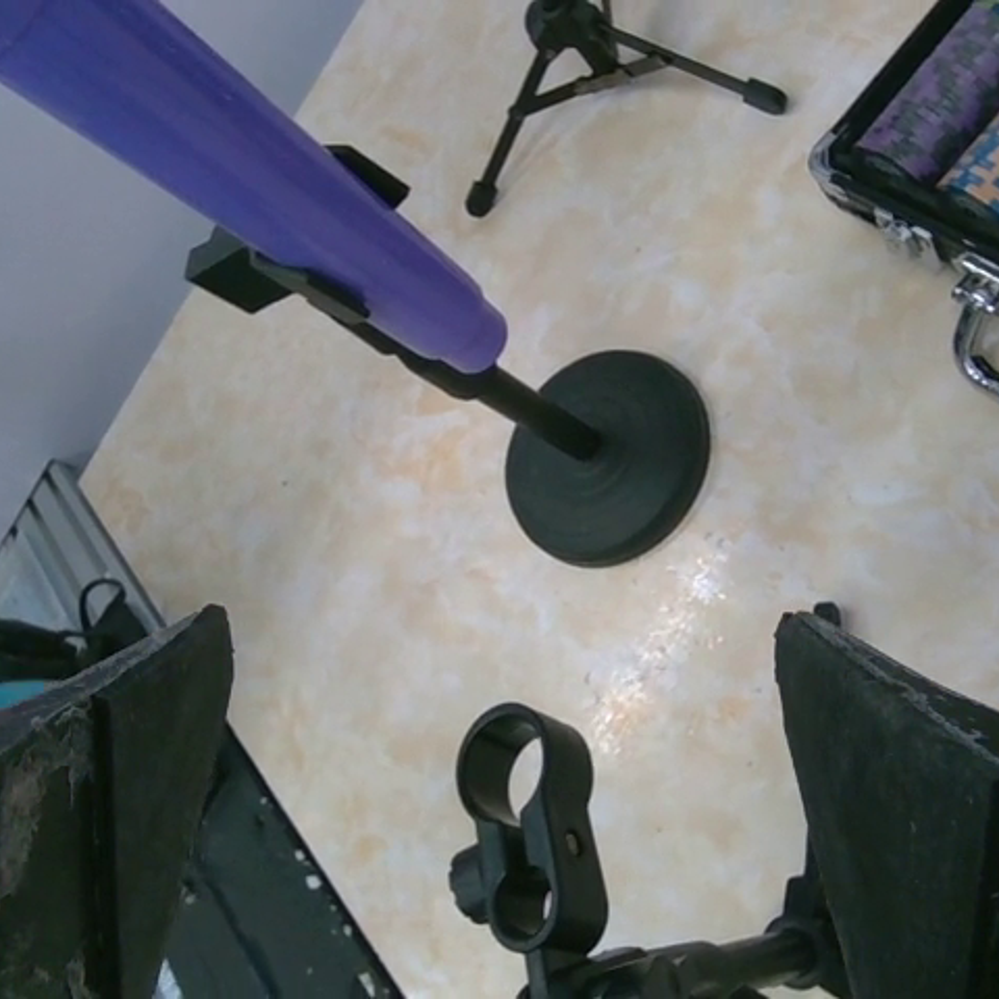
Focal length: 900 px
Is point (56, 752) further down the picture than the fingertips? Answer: Yes.
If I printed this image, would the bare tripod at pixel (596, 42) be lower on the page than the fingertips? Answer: No.
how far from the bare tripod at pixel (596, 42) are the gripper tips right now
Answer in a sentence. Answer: Distance from the claw tips to the bare tripod at pixel (596, 42) is estimated at 43.3 centimeters.
